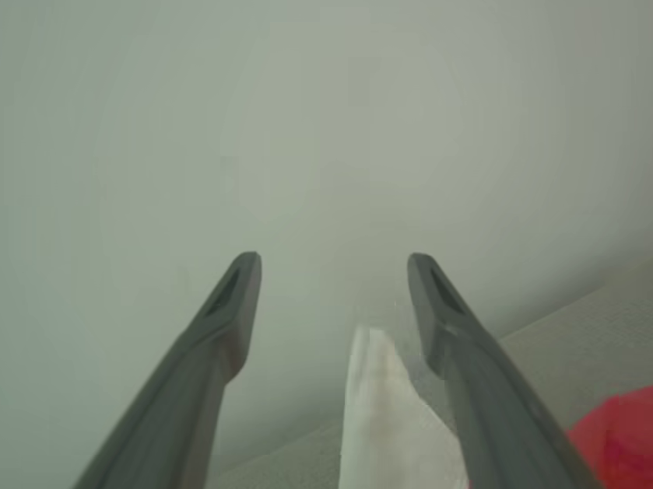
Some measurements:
[request] Estimate how far from the lens the surface at (92, 67) is. [millimetres] Just the number.
[reply] 329
[request] Report the depth value at the surface at (451, 87). [millimetres] Just the number.
[reply] 453
[request] What is the distance between the camera and the surface at (366, 118), in millimetres? Just the number.
[reply] 427
